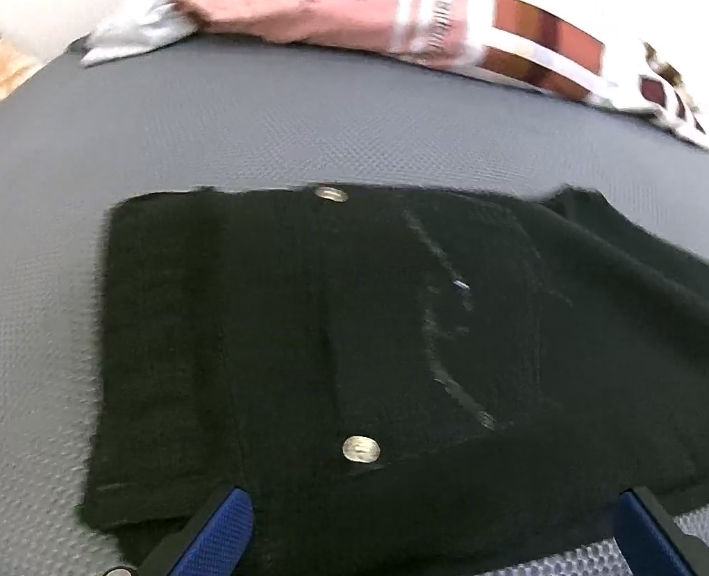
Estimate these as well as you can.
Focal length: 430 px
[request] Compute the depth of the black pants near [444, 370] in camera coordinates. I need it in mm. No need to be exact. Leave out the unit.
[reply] 172
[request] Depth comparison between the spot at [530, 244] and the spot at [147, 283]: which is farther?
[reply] spot at [530, 244]
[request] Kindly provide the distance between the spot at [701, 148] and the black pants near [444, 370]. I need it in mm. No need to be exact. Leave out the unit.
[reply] 714
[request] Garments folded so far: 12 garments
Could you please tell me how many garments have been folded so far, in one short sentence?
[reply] So far, 12 garments have been folded.
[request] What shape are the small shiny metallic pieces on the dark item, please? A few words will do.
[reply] Round, like small discs
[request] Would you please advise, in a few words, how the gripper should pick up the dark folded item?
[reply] Pinch a folded edge and lift gently
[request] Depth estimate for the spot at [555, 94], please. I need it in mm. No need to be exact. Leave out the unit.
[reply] 458
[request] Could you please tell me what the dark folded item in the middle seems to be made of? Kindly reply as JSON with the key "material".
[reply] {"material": "fabric"}
